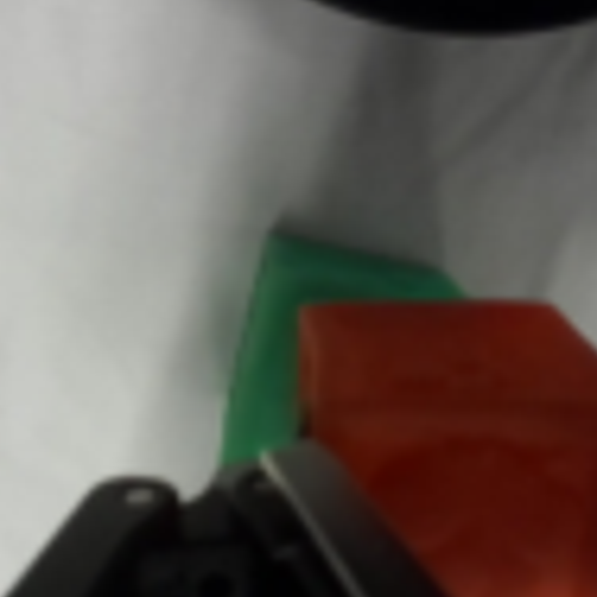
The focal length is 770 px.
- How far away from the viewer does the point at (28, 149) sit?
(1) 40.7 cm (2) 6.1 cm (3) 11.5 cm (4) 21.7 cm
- 4
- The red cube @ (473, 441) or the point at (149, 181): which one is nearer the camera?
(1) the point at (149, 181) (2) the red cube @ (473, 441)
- 2
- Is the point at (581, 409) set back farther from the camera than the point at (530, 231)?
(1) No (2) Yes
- 1
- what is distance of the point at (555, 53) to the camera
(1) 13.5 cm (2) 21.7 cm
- 2
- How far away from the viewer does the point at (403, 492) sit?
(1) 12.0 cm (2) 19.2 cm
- 1
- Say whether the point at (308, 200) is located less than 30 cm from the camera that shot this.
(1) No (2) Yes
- 2
